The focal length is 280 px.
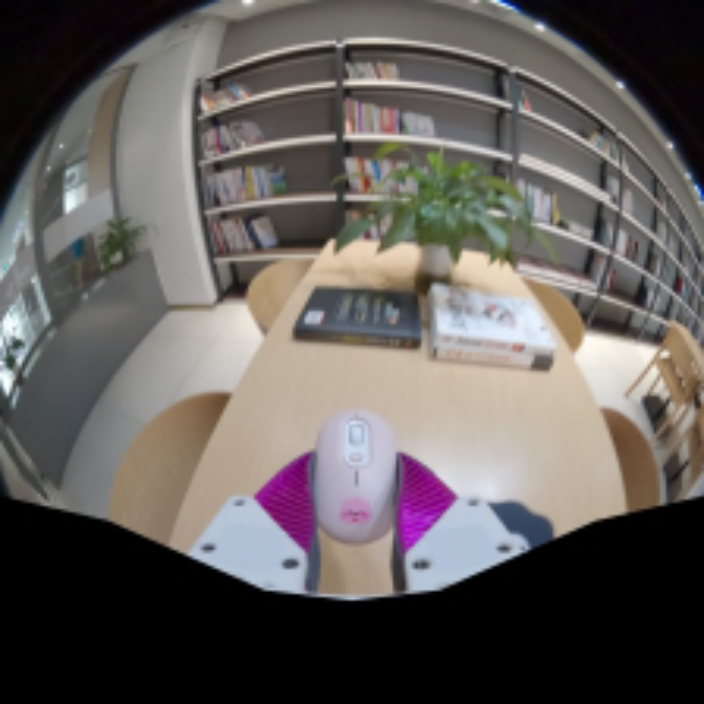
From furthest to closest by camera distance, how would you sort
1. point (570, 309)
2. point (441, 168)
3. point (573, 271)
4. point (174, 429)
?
point (573, 271)
point (570, 309)
point (441, 168)
point (174, 429)

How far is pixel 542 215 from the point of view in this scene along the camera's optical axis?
147.4cm

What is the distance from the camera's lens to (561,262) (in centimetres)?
184.0

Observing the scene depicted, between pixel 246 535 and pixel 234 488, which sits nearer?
pixel 246 535

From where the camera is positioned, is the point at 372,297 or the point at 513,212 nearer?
the point at 513,212

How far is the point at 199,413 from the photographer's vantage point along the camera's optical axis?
46.5 centimetres

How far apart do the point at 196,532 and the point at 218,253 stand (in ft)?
7.563

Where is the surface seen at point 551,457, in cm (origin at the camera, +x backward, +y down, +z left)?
(-31.9, 16.6, -31.1)

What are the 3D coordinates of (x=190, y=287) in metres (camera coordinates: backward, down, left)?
(-2.064, -0.558, 1.425)

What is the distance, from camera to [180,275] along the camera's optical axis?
78.10 inches

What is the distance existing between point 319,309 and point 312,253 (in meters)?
1.456

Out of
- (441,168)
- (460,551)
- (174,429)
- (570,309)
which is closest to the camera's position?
(460,551)

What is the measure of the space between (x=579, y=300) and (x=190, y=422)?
3041 millimetres

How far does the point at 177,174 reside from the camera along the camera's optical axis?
139.7 centimetres

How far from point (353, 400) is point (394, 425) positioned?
77mm

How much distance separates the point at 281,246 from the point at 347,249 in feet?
4.246

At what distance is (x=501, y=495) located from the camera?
11.42 inches

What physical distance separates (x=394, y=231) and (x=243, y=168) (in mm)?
1770

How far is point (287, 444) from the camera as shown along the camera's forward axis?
0.366 meters

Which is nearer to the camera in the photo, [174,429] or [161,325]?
[174,429]

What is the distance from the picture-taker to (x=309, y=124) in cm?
144.0

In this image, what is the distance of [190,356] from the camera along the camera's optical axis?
170.4cm

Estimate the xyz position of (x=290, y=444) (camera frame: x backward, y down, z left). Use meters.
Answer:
(-0.366, 0.132, 0.087)
